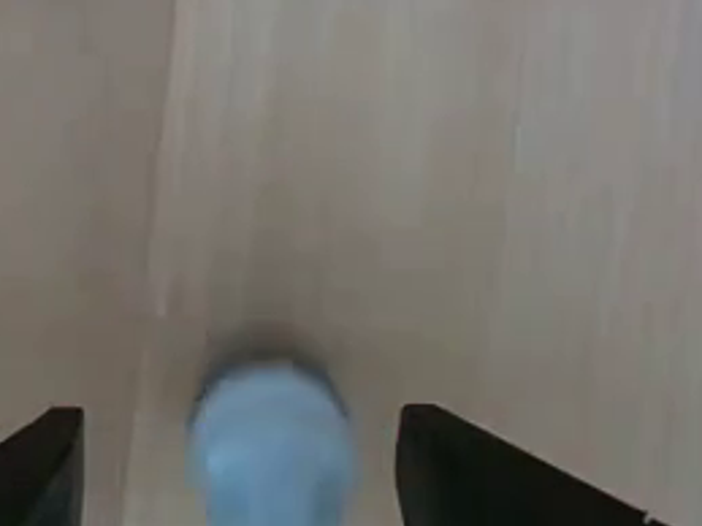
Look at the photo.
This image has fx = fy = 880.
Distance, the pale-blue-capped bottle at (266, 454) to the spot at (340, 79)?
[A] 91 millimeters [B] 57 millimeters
[B] 57 millimeters

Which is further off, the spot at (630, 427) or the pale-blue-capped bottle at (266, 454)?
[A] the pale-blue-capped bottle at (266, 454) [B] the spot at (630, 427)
[B] the spot at (630, 427)

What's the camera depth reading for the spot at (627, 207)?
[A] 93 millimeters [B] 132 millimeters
[B] 132 millimeters

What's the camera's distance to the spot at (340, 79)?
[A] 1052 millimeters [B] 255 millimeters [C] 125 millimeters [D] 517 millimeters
[C] 125 millimeters

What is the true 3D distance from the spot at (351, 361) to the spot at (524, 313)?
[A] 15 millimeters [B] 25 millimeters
[B] 25 millimeters

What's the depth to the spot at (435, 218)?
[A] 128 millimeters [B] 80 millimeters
[A] 128 millimeters

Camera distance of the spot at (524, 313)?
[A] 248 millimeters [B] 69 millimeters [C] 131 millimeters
[C] 131 millimeters

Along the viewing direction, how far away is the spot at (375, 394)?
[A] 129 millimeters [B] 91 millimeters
[A] 129 millimeters

